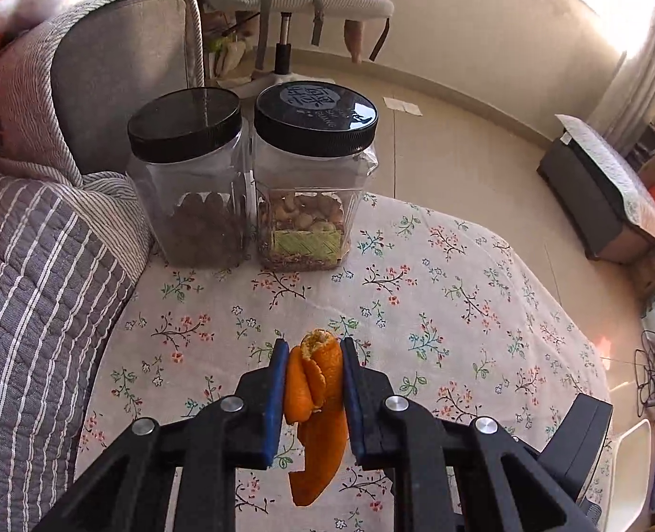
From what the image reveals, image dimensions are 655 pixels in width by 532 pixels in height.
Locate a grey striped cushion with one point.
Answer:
[20, 324]

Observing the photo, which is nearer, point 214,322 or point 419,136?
point 214,322

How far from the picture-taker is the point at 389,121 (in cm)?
105.1

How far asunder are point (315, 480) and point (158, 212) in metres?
0.223

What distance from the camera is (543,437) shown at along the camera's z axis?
0.730 feet

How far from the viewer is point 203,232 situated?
0.811ft

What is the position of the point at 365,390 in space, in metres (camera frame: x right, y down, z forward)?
(0.012, 0.037, 0.083)

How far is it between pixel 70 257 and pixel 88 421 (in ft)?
0.485

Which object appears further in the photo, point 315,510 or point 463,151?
point 463,151

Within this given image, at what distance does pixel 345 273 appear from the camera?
0.996 ft

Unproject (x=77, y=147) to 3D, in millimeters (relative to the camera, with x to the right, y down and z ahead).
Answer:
(-198, -98, 157)

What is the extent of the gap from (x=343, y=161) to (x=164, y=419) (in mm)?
249

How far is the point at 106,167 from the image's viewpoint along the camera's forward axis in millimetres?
199

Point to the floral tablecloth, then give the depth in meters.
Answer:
(440,295), 0.307 meters

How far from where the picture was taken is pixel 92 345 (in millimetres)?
201

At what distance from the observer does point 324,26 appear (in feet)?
3.748

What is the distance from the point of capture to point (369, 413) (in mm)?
74

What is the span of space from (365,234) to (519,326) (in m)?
0.227
